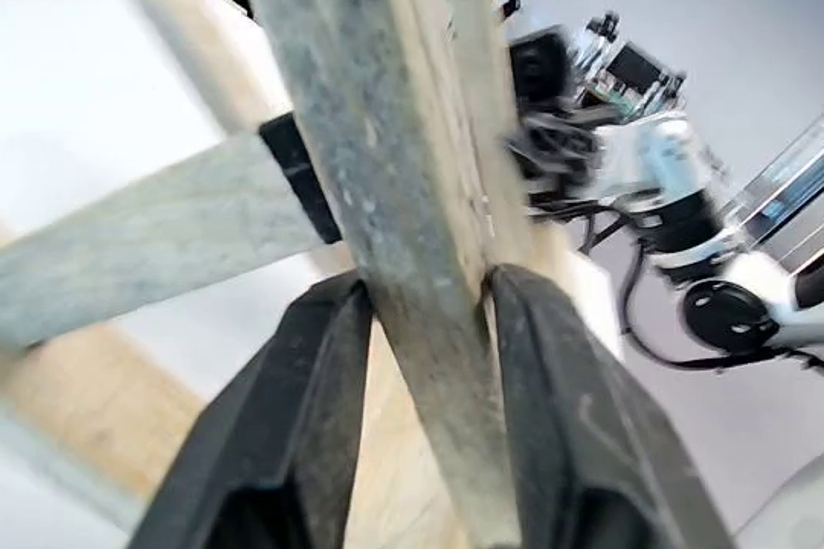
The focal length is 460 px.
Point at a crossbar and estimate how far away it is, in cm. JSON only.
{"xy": [131, 238], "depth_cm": 11.3}
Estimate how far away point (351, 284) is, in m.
0.09
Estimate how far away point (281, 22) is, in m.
0.07
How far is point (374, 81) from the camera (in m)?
0.07
